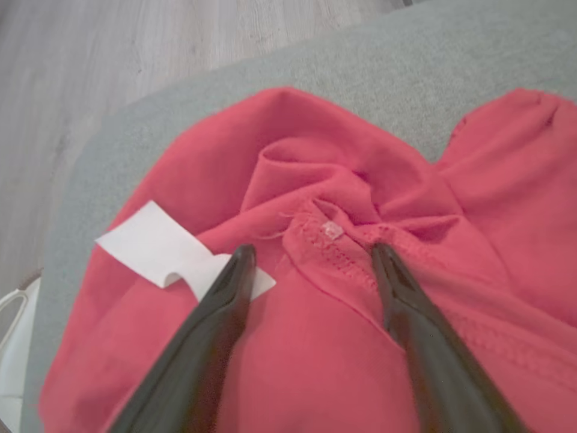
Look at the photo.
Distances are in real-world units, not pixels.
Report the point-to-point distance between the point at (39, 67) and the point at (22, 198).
about 517 millimeters
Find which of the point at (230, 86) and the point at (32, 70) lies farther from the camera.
the point at (32, 70)
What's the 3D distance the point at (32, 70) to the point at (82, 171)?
about 1166 millimeters
